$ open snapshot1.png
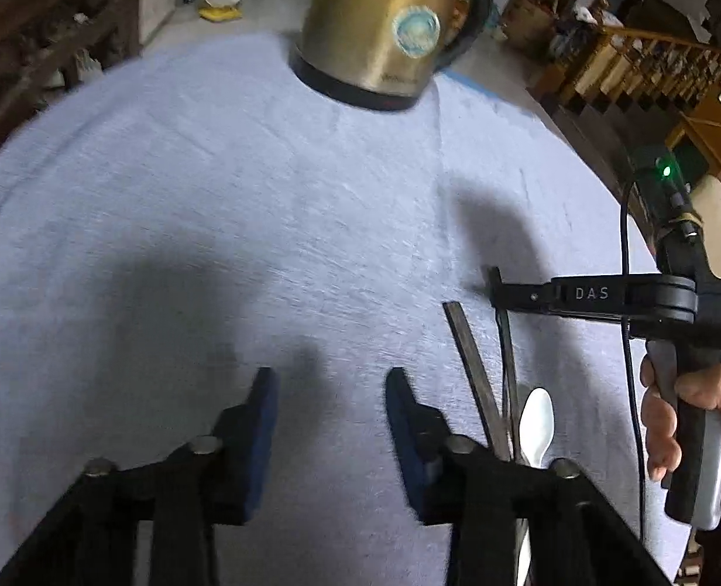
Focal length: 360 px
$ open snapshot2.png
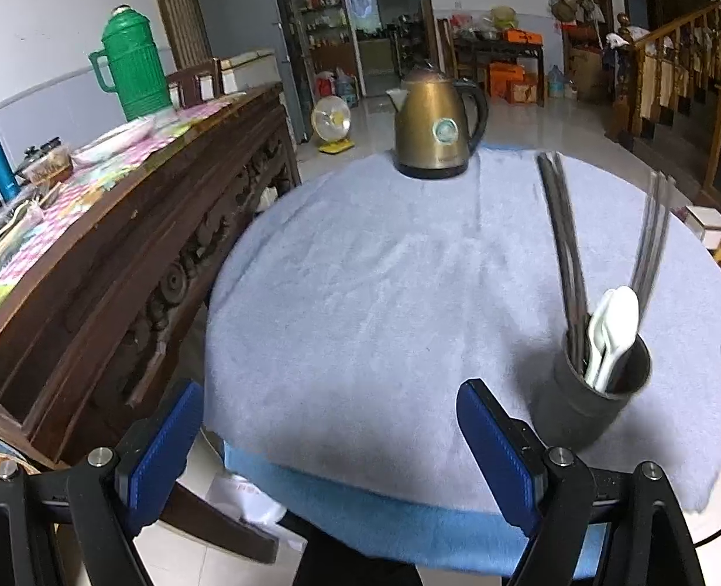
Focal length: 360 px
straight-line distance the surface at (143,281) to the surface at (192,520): 33cm.
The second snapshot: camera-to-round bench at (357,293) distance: 45cm.
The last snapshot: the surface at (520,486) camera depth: 7cm.
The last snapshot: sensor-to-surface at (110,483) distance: 6cm.
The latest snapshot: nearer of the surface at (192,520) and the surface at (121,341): The surface at (121,341).
